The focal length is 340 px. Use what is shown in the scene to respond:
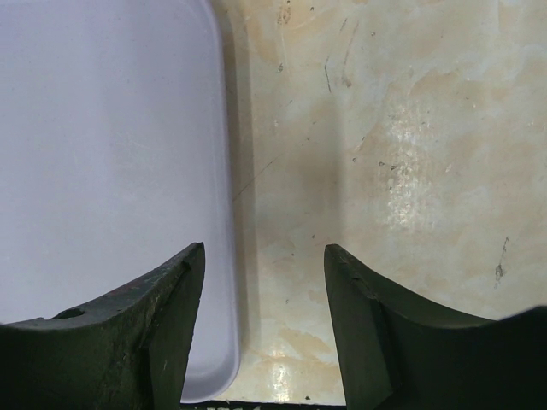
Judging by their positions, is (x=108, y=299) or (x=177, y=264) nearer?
(x=108, y=299)

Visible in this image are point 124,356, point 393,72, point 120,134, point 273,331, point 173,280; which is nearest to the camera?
point 124,356

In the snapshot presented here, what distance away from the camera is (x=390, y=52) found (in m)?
0.144

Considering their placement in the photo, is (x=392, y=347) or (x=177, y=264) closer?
(x=392, y=347)

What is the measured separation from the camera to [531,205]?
153mm

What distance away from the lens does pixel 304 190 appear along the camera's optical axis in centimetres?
16.4

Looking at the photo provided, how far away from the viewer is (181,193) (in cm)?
17.0

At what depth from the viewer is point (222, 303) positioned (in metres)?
0.183

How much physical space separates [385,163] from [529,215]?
0.234 feet

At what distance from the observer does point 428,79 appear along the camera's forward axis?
145 mm

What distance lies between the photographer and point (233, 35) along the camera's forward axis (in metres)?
0.149

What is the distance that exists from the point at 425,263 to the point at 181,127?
5.40 inches

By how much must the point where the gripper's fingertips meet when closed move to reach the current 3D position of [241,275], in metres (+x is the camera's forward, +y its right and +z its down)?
(0.031, -0.013, 0.016)

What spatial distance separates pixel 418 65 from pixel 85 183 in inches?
6.74

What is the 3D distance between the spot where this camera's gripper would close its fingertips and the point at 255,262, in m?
0.030

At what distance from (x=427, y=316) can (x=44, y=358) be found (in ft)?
0.232

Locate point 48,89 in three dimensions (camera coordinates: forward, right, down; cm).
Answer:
(16.4, -11.2, -5.9)

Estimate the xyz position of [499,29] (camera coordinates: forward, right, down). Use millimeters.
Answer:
(137, 93, -74)

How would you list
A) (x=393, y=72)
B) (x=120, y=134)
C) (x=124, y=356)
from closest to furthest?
(x=124, y=356) → (x=393, y=72) → (x=120, y=134)

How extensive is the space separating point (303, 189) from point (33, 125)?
5.59 inches

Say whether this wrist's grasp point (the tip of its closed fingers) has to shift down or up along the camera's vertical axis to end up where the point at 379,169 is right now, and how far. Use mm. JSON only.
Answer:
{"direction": "up", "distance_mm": 38}

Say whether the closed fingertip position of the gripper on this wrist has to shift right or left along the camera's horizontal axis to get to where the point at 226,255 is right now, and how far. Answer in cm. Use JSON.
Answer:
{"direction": "left", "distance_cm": 2.1}

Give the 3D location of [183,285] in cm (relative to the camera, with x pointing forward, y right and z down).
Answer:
(11.4, -3.1, 2.7)

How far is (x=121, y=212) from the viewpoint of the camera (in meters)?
0.176

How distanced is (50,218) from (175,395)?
130 millimetres

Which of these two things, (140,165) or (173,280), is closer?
(173,280)

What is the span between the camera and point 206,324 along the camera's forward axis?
18.7 centimetres
